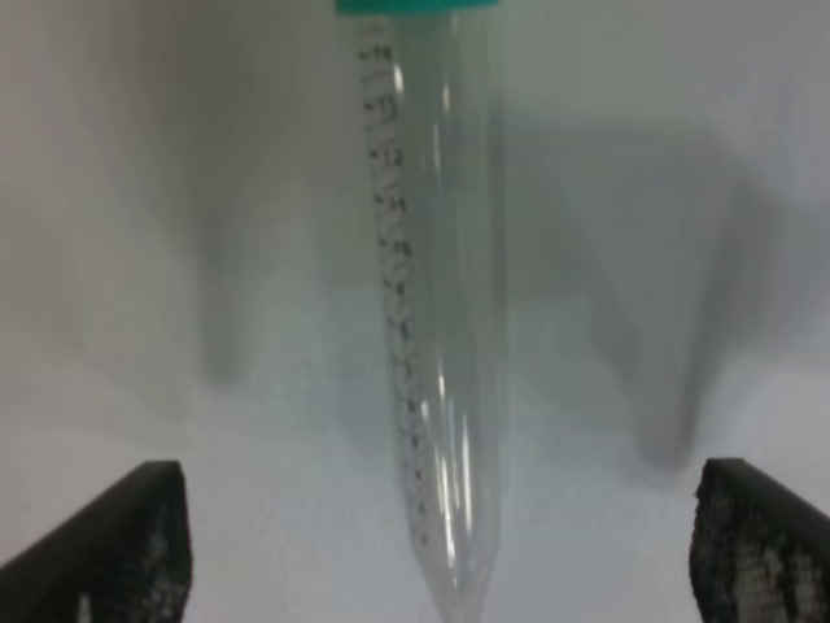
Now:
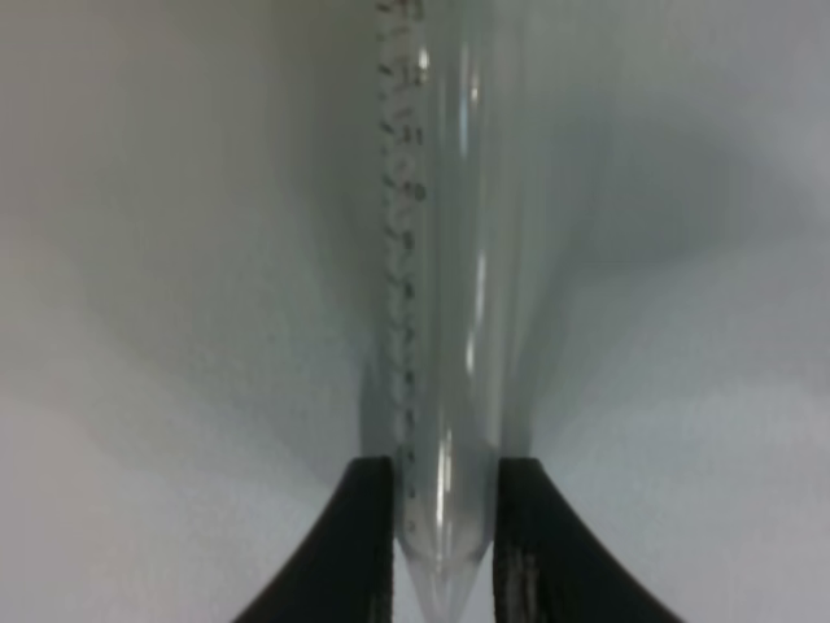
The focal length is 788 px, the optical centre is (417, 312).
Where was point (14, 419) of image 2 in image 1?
[71, 437]
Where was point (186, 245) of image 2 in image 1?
[232, 284]
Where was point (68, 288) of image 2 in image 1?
[126, 321]
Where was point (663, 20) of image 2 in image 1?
[645, 98]
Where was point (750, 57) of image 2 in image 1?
[720, 130]
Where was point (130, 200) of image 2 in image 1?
[185, 244]
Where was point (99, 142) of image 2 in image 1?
[161, 194]
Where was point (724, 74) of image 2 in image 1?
[698, 144]
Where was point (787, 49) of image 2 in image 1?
[752, 124]
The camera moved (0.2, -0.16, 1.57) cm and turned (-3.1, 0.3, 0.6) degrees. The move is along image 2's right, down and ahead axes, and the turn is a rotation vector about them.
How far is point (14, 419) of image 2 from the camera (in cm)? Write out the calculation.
Same point in image 1: (71, 437)
Lens distortion: small
Corrected for the turn = (71, 437) rotated by (3.1, -0.3, -0.6) degrees = (70, 397)
Parallax in x = 70 - 14 = 56 px
Pixels from centre = 70 - 417 = -347 px
Depth = (focal length * move right - pixels from centre * move ahead) / parallax = (788 * 0.2 - (-347) * 1.57) / 56 = (157.6 - (-544.79)) / 56 = 702.39 / 56 = 12.5 cm
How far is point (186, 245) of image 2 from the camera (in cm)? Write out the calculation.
Same point in image 1: (232, 284)
Lens distortion: small
Corrected for the turn = (232, 284) rotated by (3.1, -0.3, -0.6) degrees = (227, 243)
Parallax in x = 227 - 186 = 41 px
Pixels from centre = 227 - 417 = -190 px
Depth = (focal length * move right - pixels from centre * move ahead) / parallax = (788 * 0.2 - (-190) * 1.57) / 41 = (157.6 - (-298.3)) / 41 = 455.9 / 41 = 11.1 cm
